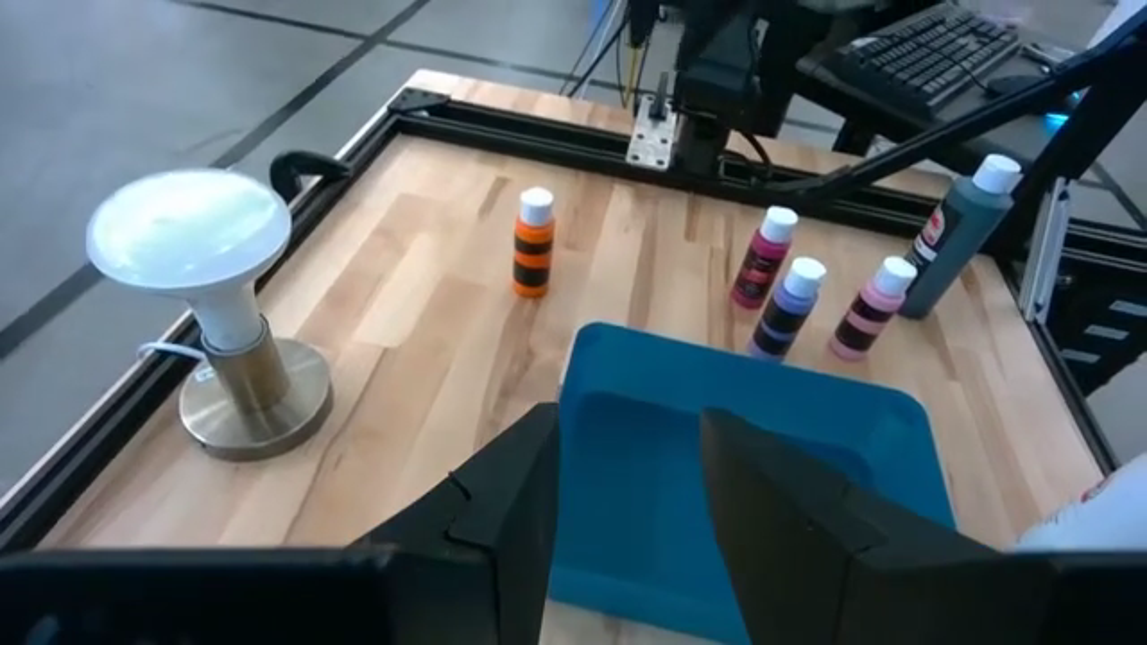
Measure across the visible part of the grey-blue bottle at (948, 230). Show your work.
Real span: about 5.1 cm
Edges: (930, 216), (977, 252)
Span in the image = sqrt((977 - 930)^2 + (252 - 216)^2) = 59 px
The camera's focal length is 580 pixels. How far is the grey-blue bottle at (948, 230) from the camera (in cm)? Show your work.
Distance from the camera = focal length * real span / span in the image = 580 * 5.1 / 59 = 50.1 cm
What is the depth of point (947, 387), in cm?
51.9
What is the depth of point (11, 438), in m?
1.28
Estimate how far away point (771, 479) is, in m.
0.08
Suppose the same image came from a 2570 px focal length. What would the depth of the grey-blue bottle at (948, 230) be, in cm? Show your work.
Distance from the camera = focal length * real span / span in the image = 2570 * 5.1 / 59 = 222.2 cm
